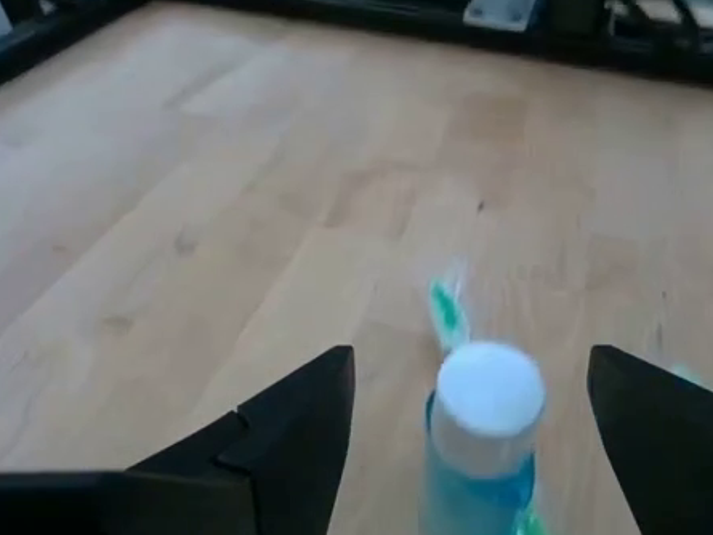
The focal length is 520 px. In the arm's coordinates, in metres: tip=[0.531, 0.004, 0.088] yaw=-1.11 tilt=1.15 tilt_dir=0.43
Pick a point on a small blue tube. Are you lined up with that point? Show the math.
Small blue tube: pixel (484, 444)
Where the gripper would land if it went straight down: (470, 363)
Error right in the picture ≈ 0.002 m
Error up in the picture ≈ -0.017 m
Picture right, in the arm's axes = (cos(yaw), sin(yaw)) = (cos(-1.11), sin(-1.11)) = (0.445, -0.896)
Picture up, in the arm's axes = (-sin(yaw), cos(yaw)) = (0.896, 0.445)
Move = error right · picture right + error up · picture up = 0.002 · (0.445, -0.896) + (-0.017) · (0.896, 0.445) = (-0.014, -0.009) m
Goal = tip + move = (0.531, 0.004) + (-0.014, -0.009) = (0.517, -0.005) m
Distance to move = √((-0.014)² + (-0.009)²) = 0.017 m
Lined up (within 0.02 m)? 0.017 < 0.02, so yes
